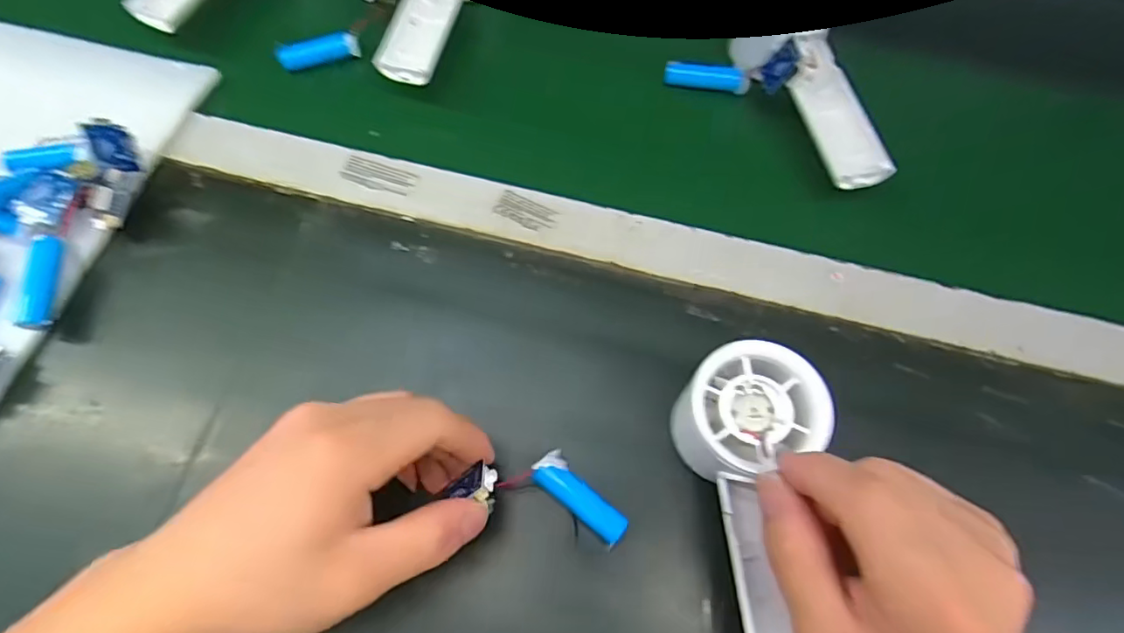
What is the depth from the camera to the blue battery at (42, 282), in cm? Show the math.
Edge pixels: (48, 234), (32, 329)
Actual size across the view ≈ 5.0 cm
Size in the image = √((48 - 32)² + (329 - 234)²) = 96 px
Focal length ≈ 560 px
Depth = focal length × actual size / size in the image = 560 × 5.0 / 96 = 29.2 cm
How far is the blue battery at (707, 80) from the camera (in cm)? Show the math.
Edge pixels: (664, 71), (750, 82)
Actual size across the view ≈ 5.8 cm
Size in the image = √((750 - 664)² + (82 - 71)²) = 87 px
Depth = focal length × actual size / size in the image = 560 × 5.8 / 87 = 37.3 cm
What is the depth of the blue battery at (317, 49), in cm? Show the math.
Edge pixels: (276, 60), (358, 41)
Actual size across the view ≈ 5.7 cm
Size in the image = √((358 - 276)² + (60 - 41)²) = 84 px
Depth = focal length × actual size / size in the image = 560 × 5.7 / 84 = 38.0 cm
